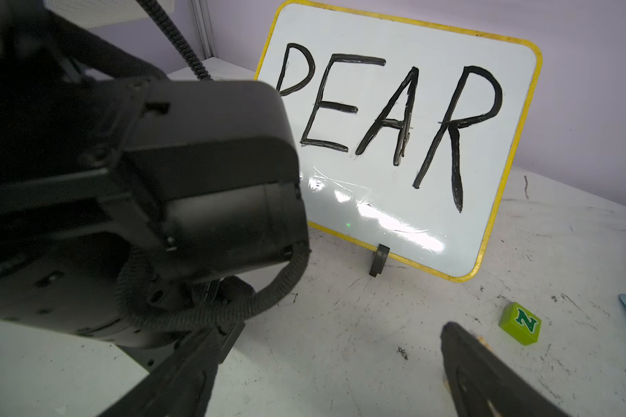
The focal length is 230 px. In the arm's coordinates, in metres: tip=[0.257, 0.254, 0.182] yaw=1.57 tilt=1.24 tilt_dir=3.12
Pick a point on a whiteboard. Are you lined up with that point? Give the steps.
Whiteboard: at (395, 223)
Going straight down, the gripper lands at: (312, 399)
Error right in the image ≈ 0.091 m
Error up in the image ≈ 0.156 m
Image right, in the arm's axes = (cos(yaw), sin(yaw)) = (cos(1.57), sin(1.57)) = (0.001, 1.000)
Image up, in the arm's axes = (-sin(yaw), cos(yaw)) = (-1.000, 0.001)
Move = error right × image right + error up × image up = 0.091 × (0.001, 1.000) + 0.156 × (-1.000, 0.001) = (-0.156, 0.091) m
Target = tip + move = (0.257, 0.254) + (-0.156, 0.091) = (0.101, 0.345) m
Distance to move = √((-0.156)² + 0.091²) = 0.181 m
Lined up (within 0.02 m)? 0.181 ≥ 0.02, so no
